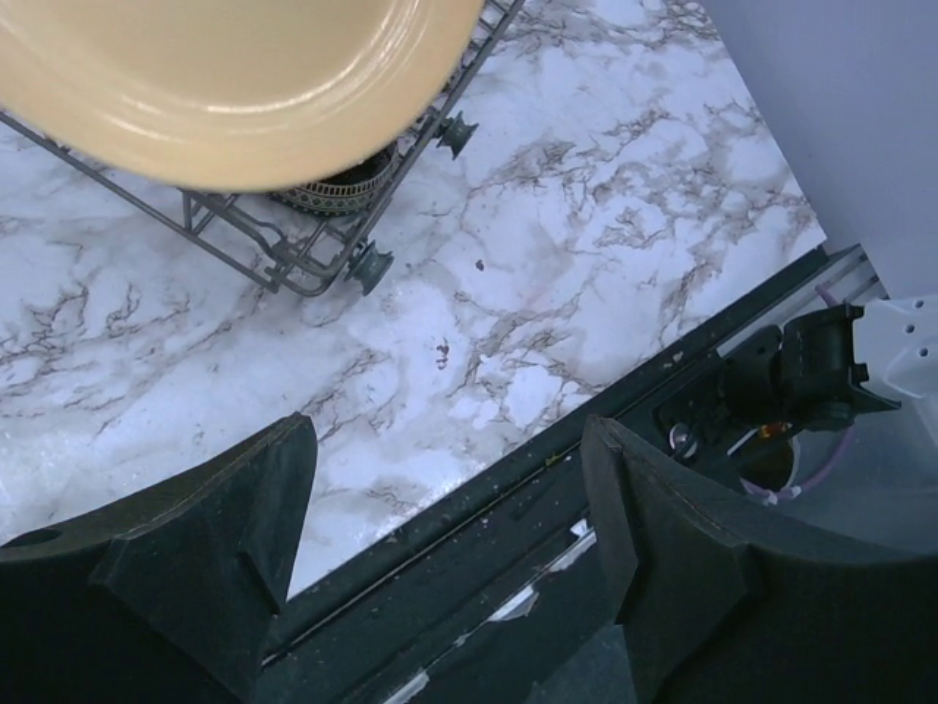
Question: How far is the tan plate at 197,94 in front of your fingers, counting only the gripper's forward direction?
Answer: 0.124 meters

